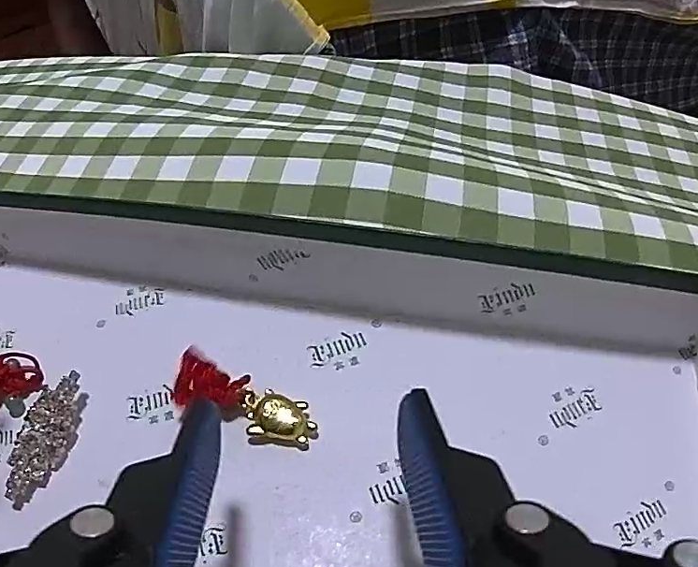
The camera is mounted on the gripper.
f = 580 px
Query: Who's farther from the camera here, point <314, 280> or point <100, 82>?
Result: Point <100, 82>.
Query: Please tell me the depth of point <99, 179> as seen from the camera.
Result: 0.240 meters.
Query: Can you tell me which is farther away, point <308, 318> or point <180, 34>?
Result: Point <180, 34>.
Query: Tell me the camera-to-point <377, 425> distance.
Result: 0.162 meters.
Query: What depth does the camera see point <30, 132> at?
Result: 0.270 meters.
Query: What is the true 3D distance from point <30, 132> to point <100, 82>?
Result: 0.061 meters.
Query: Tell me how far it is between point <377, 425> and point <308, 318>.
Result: 0.044 meters.
